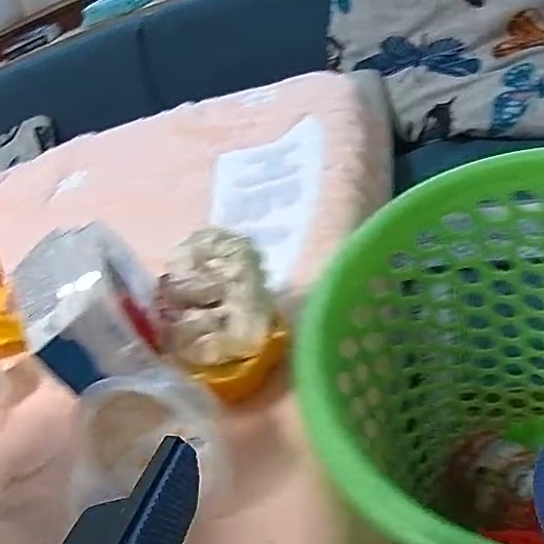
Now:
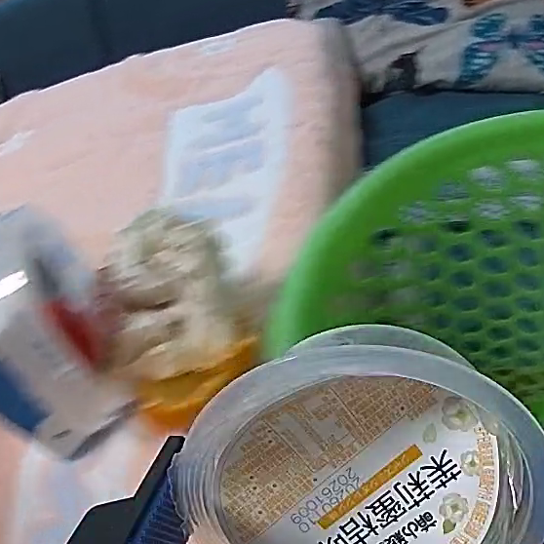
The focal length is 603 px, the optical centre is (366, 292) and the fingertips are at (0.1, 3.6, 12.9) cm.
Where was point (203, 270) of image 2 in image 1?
[245, 275]
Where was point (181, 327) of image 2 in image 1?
[226, 321]
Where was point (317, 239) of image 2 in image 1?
[342, 256]
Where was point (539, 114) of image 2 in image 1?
[543, 150]
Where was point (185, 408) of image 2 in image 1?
[230, 381]
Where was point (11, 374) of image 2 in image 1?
[86, 350]
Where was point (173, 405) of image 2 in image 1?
[218, 378]
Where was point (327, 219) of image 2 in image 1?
[351, 240]
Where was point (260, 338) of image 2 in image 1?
[290, 334]
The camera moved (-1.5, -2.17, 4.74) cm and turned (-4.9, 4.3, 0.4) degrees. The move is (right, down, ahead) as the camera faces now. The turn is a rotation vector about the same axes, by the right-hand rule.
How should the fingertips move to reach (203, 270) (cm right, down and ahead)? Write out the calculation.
In image 1: (245, 275)
Lens distortion: small
With the camera's turn undone = (245, 275) rotated by (4.9, -4.3, -0.4) degrees = (196, 223)
Parallax in y = 223 - 270 = -47 px
Pixels from centre = 223 - 292 = -69 px
Depth = (focal length * move down - pixels from centre * move ahead) / parallax = (603 * (-2.17) - (-69) * 4.74) / (-47) = (-1308.51 - (-327.06)) / (-47) = -981.45 / (-47) = 20.9 cm
Right of the camera: about -5.8 cm
Down from the camera: about -0.8 cm
From the fingertips = (right, down, depth) - fingertips = (-5.8, -0.8, 20.9) - (0.1, 3.6, 12.9) = (-5.9, -4.4, 8.0) cm
Between the fingers? no
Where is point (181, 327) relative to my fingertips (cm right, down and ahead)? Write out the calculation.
In image 1: (226, 321)
Lens distortion: small
With the camera's turn undone = (226, 321) rotated by (4.9, -4.3, -0.4) degrees = (177, 271)
Parallax in y = 271 - 327 = -56 px
Pixels from centre = 271 - 292 = -21 px
Depth = (focal length * move down - pixels from centre * move ahead) / parallax = (603 * (-2.17) - (-21) * 4.74) / (-56) = (-1308.51 - (-99.54)) / (-56) = -1208.97 / (-56) = 21.6 cm
Right of the camera: about -6.9 cm
Down from the camera: about 1.3 cm
From the fingertips = (right, down, depth) - fingertips = (-6.9, 1.3, 21.6) - (0.1, 3.6, 12.9) = (-7.0, -2.3, 8.7) cm
Between the fingers? no
